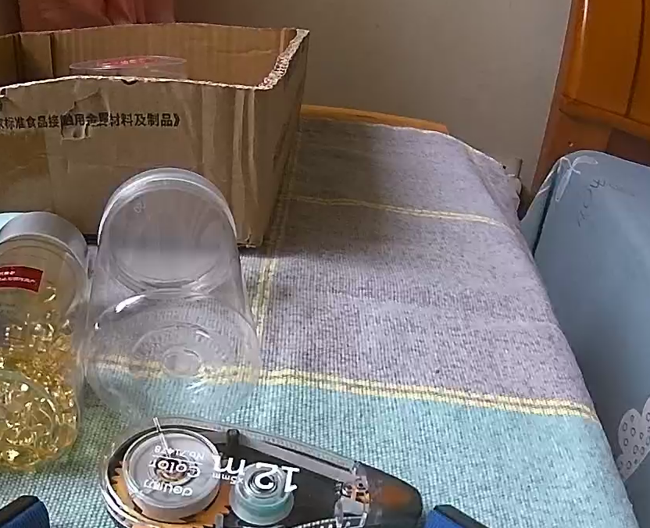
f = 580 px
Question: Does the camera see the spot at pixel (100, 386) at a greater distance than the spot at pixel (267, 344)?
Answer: No.

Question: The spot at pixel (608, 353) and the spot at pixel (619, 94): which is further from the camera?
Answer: The spot at pixel (619, 94).

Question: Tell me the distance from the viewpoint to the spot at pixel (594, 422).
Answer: ~20.0 cm.

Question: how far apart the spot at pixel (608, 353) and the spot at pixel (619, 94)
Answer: ~49.8 cm.

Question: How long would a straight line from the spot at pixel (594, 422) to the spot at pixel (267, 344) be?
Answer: ~12.9 cm.

